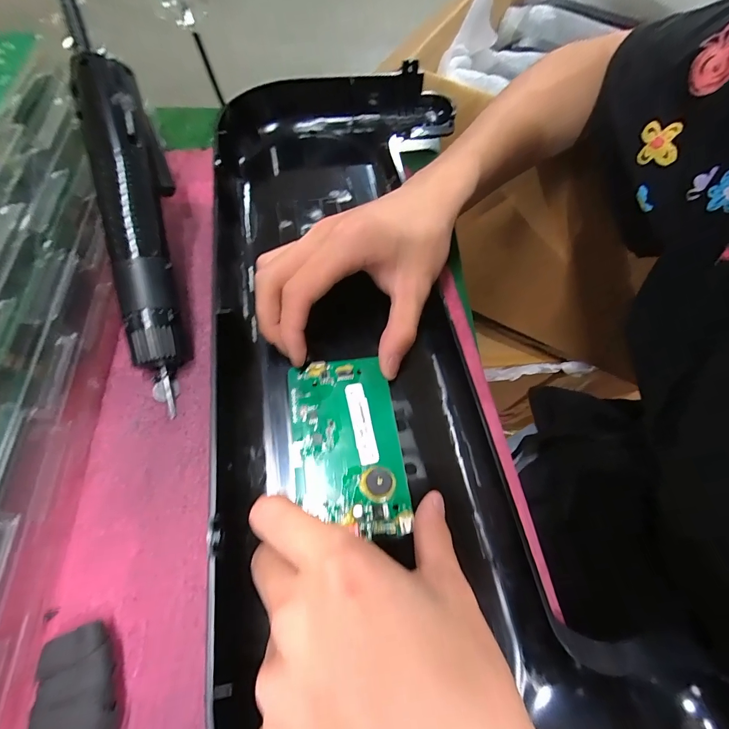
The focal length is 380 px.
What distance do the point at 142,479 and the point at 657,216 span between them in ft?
1.28

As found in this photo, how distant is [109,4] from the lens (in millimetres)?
277

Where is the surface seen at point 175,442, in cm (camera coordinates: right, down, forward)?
(-11.2, 4.7, 22.6)

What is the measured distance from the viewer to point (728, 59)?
0.23m

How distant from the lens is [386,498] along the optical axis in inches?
7.89

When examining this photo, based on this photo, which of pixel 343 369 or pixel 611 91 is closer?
pixel 343 369

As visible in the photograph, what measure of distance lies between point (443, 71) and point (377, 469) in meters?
0.48

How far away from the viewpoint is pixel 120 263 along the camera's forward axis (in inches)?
9.01

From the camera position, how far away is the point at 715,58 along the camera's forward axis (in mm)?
239

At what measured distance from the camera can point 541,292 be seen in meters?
0.49

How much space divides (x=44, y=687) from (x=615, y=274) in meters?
0.57

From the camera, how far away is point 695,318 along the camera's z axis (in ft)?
0.84

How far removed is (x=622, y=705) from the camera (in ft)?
0.52

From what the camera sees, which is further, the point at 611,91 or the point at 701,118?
the point at 611,91

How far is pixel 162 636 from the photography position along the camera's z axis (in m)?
0.17

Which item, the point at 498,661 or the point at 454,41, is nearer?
the point at 498,661

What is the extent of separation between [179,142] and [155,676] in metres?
0.42

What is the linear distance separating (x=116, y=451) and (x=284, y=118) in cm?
31.3

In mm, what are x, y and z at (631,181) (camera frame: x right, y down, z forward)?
(205, -139, 300)

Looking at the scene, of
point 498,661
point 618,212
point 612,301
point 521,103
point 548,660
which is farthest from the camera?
point 612,301

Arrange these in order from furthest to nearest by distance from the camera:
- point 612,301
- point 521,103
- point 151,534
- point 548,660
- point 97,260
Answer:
point 612,301, point 521,103, point 97,260, point 151,534, point 548,660

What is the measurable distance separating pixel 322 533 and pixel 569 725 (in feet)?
0.44

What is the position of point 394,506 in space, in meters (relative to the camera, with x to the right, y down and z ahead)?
(0.016, 0.075, 0.199)
